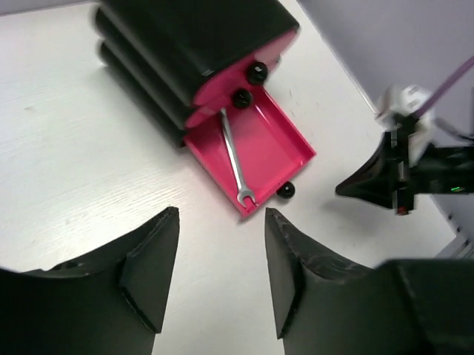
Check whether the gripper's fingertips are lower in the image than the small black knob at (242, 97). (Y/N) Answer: Y
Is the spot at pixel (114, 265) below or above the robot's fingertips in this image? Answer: below
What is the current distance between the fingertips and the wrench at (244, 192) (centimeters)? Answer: 30.7 cm
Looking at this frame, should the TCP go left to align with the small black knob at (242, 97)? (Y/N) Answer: N
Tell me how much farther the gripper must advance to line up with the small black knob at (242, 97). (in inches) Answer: 10.3 in
